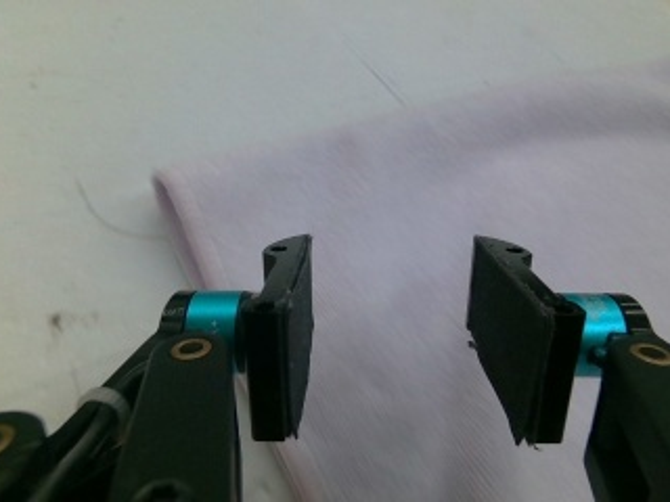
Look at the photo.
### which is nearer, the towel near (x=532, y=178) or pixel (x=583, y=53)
the towel near (x=532, y=178)

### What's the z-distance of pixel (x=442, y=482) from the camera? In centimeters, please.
12 cm

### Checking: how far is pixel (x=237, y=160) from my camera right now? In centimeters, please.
18 cm

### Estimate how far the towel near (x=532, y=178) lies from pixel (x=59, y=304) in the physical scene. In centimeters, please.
19 cm

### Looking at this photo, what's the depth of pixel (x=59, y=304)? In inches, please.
5 in

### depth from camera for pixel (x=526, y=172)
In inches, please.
8 in

